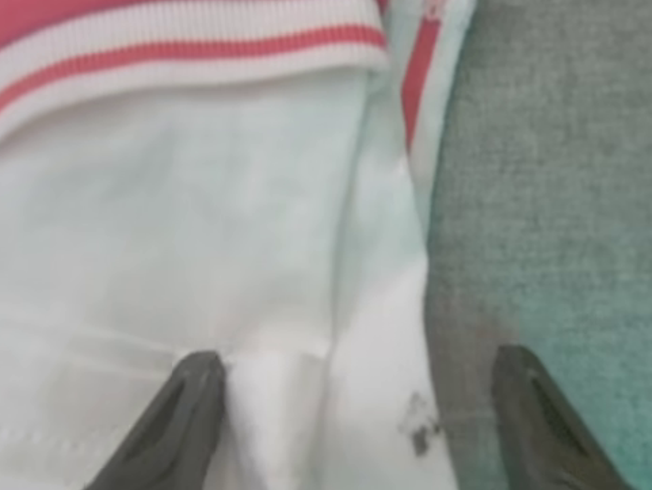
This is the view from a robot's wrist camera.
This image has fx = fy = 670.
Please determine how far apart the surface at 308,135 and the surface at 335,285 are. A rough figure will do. 0.02 metres
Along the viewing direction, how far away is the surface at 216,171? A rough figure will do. 0.10 metres
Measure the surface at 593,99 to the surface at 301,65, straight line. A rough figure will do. 0.05 metres
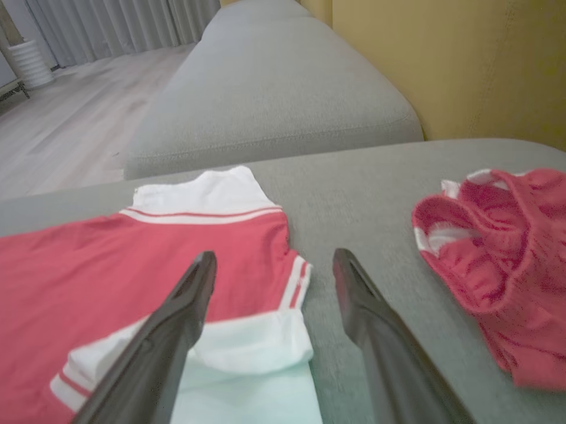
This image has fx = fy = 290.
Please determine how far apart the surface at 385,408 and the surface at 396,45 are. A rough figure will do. 0.74 metres
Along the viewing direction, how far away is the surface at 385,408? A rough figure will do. 0.06 metres
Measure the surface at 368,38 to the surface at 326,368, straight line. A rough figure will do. 0.90 metres
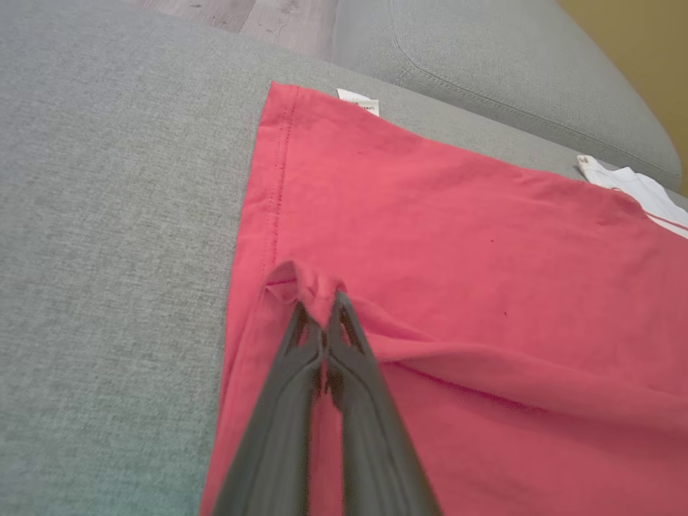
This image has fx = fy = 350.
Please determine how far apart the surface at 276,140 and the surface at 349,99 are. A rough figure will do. 0.09 metres
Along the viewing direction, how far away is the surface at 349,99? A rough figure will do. 0.25 metres
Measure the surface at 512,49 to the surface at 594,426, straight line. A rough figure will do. 0.54 metres
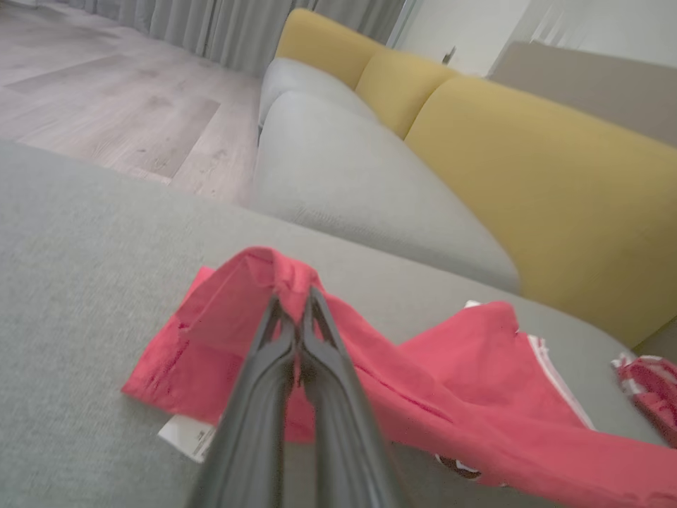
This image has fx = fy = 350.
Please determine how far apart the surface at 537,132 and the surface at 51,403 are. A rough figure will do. 1.11 metres
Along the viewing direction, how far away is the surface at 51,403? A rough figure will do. 0.15 metres
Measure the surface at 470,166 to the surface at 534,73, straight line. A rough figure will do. 0.66 metres
